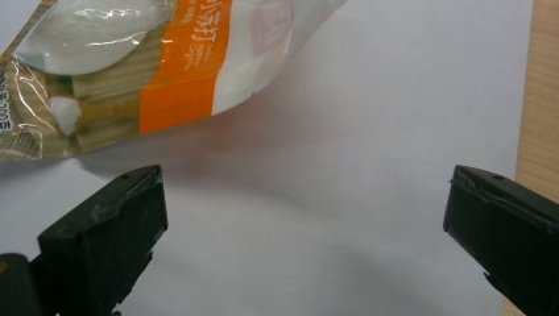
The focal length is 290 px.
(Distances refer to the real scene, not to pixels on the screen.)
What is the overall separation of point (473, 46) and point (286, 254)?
0.631 ft

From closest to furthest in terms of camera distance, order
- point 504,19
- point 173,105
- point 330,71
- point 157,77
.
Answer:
point 173,105, point 157,77, point 330,71, point 504,19

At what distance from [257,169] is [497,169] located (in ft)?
0.43

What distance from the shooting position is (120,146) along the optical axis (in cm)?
16.0

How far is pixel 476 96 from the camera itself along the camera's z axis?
17.8 cm

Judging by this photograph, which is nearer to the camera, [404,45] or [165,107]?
[165,107]

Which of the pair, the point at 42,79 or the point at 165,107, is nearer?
the point at 165,107

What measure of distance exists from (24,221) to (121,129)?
7.1cm

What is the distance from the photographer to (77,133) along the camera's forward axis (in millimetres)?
138

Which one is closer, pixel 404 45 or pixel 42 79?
pixel 42 79

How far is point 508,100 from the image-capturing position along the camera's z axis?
6.96 inches

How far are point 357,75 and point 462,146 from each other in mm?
75

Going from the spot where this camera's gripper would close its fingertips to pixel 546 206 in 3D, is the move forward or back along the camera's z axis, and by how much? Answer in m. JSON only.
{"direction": "back", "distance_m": 0.047}

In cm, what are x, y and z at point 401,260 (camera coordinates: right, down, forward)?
(5.8, 4.8, 13.4)

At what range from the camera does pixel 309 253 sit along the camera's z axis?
135 millimetres

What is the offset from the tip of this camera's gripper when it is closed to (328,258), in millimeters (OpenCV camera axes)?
(15, 39, 21)

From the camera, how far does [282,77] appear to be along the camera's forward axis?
185 millimetres

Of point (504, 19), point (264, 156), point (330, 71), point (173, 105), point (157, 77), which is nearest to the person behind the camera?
point (173, 105)

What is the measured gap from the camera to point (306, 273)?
13.0 centimetres

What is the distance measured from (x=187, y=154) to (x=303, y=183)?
0.07 metres

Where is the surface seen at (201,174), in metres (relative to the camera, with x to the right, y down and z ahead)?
(-0.041, 0.008, 0.153)

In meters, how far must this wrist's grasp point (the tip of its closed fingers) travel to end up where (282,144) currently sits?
0.05

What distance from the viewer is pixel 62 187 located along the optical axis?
14.9cm

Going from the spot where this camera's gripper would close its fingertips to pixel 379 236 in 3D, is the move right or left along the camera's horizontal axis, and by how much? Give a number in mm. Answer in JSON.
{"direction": "right", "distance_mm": 40}

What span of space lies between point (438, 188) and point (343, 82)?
84 mm

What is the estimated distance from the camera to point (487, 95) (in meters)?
0.18

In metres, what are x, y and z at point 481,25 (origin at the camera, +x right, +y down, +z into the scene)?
(0.150, -0.098, 0.209)
